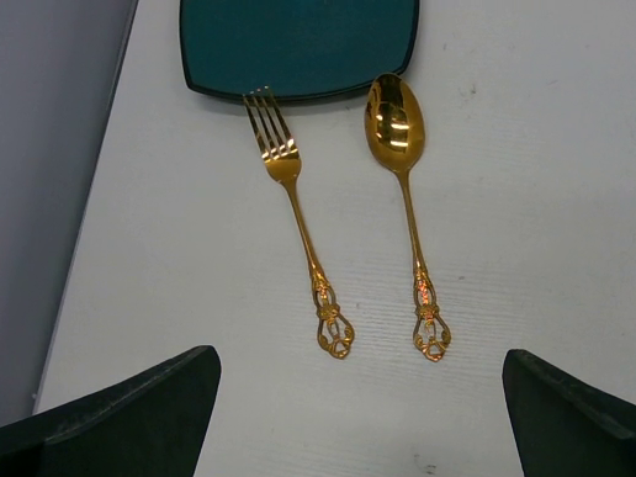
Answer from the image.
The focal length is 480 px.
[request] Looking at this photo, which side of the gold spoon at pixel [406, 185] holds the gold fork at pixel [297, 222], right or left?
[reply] Left
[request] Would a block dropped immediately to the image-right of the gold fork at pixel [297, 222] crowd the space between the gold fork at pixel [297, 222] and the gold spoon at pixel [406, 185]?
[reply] Yes
